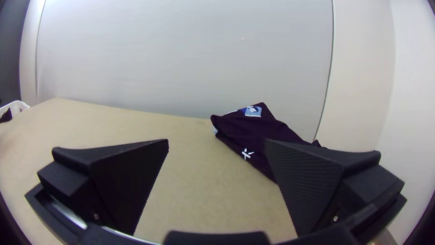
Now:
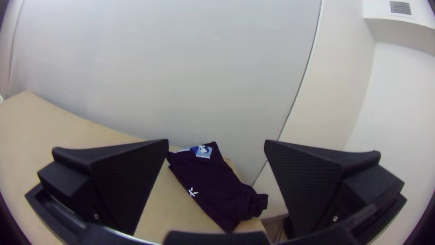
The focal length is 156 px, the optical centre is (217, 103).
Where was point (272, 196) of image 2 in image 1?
hidden
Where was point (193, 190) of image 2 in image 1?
[247, 151]
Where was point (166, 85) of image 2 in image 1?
[203, 57]
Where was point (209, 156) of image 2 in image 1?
[259, 115]
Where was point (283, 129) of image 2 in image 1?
[328, 93]
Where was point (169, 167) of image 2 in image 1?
[216, 134]
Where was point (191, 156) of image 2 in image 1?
[240, 115]
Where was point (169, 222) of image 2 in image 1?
[219, 190]
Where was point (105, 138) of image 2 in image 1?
[143, 118]
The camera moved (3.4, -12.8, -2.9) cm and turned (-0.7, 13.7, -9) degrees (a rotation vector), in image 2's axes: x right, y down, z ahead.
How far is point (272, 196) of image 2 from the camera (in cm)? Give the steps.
Same point in image 1: hidden, so can't triangulate
Depth ≈ 97.3 cm
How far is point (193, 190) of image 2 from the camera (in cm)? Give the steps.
Same point in image 1: (247, 151)
Lens distortion: too large to triangulate
Depth ≈ 36.7 cm
